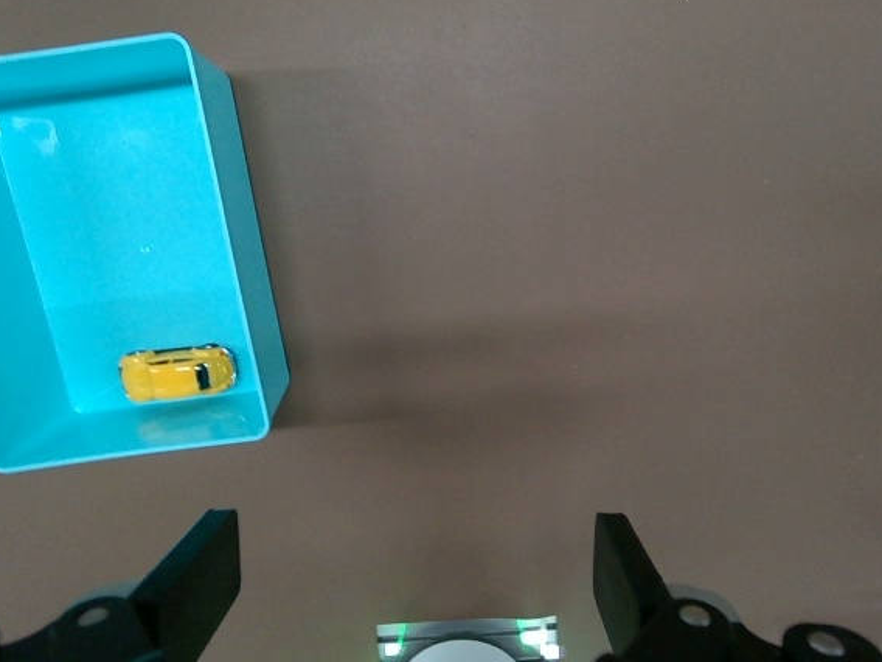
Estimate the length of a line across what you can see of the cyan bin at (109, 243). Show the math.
Real span ≈ 32.3 cm
Edges: (77, 45), (134, 454)
Span in the image = √((134 − 77)² + (454 − 45)²) = 413 px
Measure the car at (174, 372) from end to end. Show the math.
Real span ≈ 10.4 cm
Edges: (122, 378), (235, 367)
Span in the image = √((235 − 122)² + (378 − 367)²) = 114 px
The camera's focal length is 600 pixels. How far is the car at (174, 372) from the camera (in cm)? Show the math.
Depth = focal length × real span / span in the image = 600 × 10.4 / 114 = 54.7 cm
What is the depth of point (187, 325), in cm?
58.3
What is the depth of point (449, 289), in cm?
57.7
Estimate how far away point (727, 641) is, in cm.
9.8
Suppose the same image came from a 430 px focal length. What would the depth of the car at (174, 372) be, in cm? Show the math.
Depth = focal length × real span / span in the image = 430 × 10.4 / 114 = 39.2 cm
